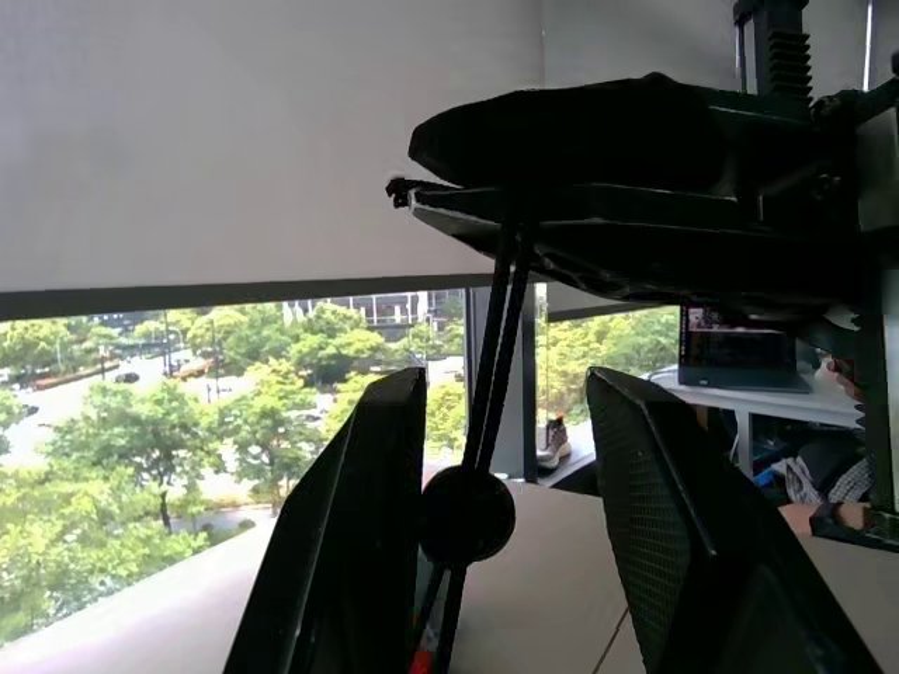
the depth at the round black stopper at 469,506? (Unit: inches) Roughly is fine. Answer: 4 in
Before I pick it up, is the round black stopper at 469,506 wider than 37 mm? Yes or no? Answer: no
